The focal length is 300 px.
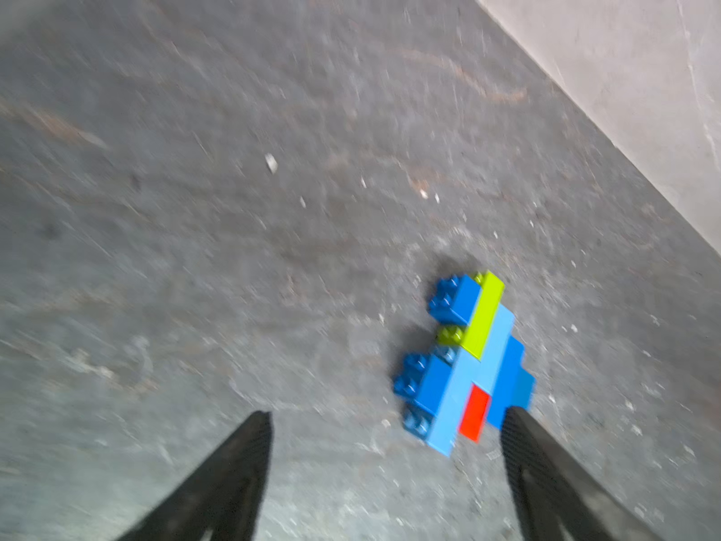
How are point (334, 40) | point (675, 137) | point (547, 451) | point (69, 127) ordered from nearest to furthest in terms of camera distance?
point (547, 451) < point (69, 127) < point (334, 40) < point (675, 137)

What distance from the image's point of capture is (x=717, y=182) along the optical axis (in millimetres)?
412

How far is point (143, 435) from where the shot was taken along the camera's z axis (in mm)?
172

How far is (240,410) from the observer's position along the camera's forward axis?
18.9cm

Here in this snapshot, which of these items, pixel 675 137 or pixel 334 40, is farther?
pixel 675 137

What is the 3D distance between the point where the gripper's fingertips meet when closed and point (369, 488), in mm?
142

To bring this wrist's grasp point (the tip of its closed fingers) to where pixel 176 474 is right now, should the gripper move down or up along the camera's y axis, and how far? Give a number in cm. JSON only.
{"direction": "down", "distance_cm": 5.5}

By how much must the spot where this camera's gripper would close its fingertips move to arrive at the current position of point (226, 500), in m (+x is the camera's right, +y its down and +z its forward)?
(-0.040, 0.005, -0.019)

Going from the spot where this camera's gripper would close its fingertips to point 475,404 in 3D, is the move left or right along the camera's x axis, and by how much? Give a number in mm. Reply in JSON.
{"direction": "right", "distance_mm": 76}

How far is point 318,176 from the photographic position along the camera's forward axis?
232mm

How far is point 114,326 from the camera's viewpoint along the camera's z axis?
17.6 centimetres

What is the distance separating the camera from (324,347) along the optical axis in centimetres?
21.3

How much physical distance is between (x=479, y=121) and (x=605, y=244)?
0.222 meters

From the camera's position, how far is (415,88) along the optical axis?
0.925ft

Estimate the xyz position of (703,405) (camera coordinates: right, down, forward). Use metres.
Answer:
(0.466, 0.171, 0.378)

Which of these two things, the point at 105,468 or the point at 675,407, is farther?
the point at 675,407

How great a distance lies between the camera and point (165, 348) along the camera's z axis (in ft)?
0.597

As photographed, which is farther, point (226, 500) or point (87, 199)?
point (87, 199)

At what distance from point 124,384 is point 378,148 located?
0.224 metres

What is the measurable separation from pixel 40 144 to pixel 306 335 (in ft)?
0.579

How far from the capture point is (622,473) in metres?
0.298

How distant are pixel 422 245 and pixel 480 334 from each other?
0.082 meters

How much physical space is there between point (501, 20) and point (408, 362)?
41.3 cm

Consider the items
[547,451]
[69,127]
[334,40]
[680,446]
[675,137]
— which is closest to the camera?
[547,451]

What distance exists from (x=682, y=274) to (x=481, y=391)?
1.488ft

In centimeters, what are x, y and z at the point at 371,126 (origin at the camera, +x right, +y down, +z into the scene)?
(1.1, -11.7, 25.7)

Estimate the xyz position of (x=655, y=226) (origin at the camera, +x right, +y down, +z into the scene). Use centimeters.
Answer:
(44.0, -6.0, 41.1)
